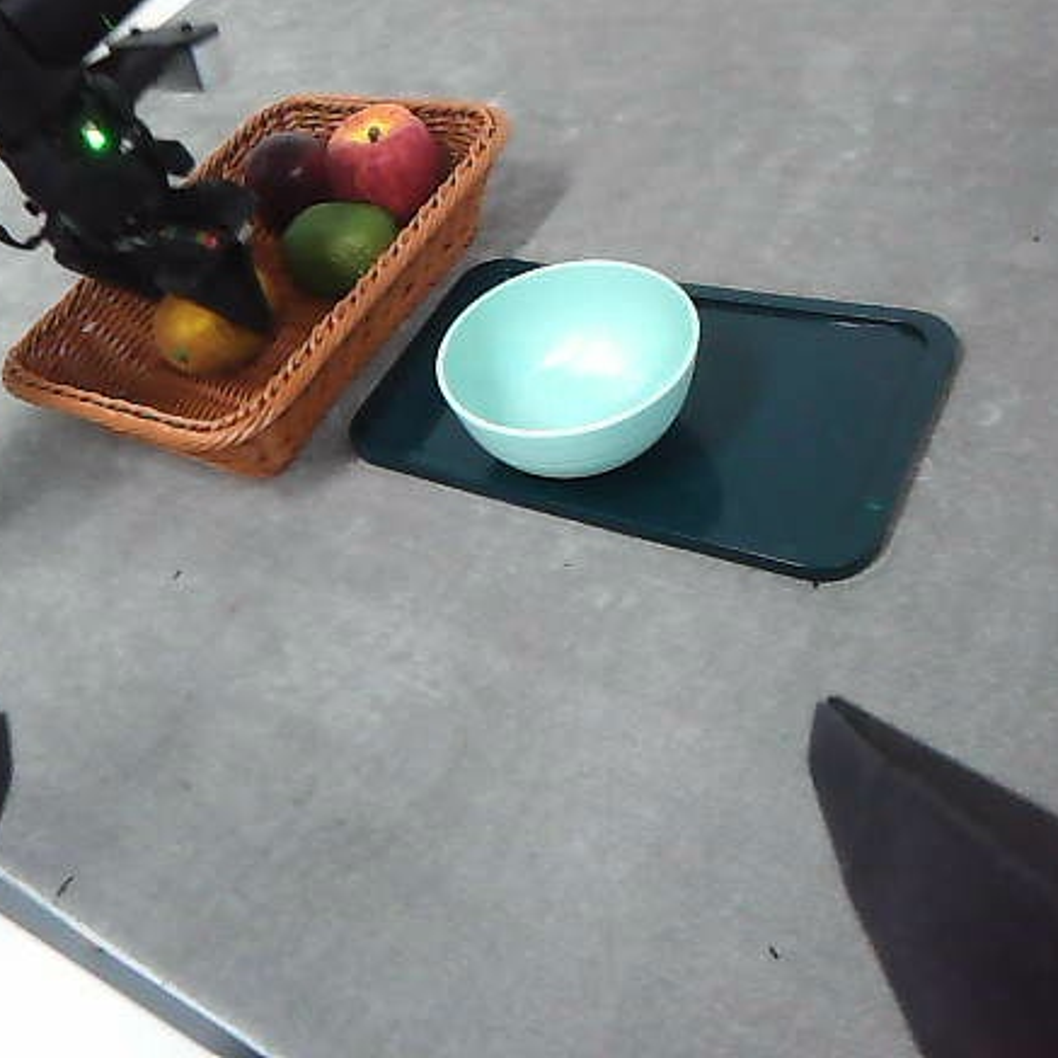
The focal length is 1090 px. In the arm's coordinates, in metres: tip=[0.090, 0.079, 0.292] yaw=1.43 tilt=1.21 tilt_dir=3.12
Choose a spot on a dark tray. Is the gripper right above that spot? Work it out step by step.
Dark tray: pixel (785, 463)
Going straight down, the gripper lands: below the picture
Offset right in the picture ≈ 0.090 m
Offset up in the picture ≈ 0.290 m
Picture right, in the arm's axes = (cos(yaw), sin(yaw)) = (cos(1.43), sin(1.43)) = (0.140, 0.990)
Picture up, in the arm's axes = (-sin(yaw), cos(yaw)) = (-0.990, 0.140)
Move = offset right × picture right + offset up × picture up = 0.090 × (0.140, 0.990) + 0.290 × (-0.990, 0.140) = (-0.274, 0.130) m
Goal = tip + move = (0.090, 0.079) + (-0.274, 0.130) = (-0.184, 0.209) m
Distance to move = √((-0.274)² + 0.130²) = 0.303 m
Lined up (within 0.02 m)? 0.303 ≥ 0.02, so no
